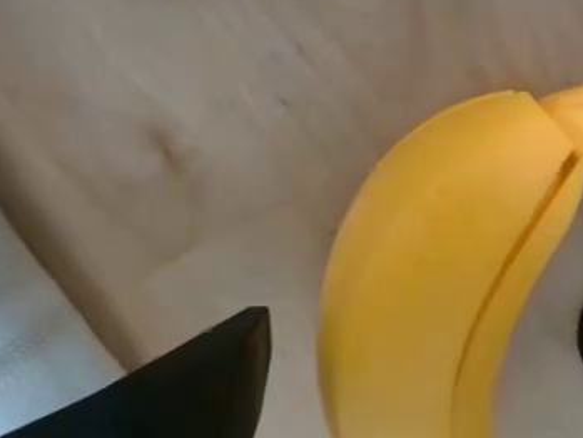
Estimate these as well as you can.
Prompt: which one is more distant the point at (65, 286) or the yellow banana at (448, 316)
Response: the point at (65, 286)

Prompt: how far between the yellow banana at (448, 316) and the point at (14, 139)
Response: 9.2 cm

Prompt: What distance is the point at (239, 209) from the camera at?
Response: 10.7 cm

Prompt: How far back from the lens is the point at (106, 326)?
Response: 12.9 cm

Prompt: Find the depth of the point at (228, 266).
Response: 11.2 cm

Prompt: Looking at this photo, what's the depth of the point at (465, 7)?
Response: 8.1 cm

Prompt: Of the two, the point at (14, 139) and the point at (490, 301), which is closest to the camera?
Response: the point at (490, 301)

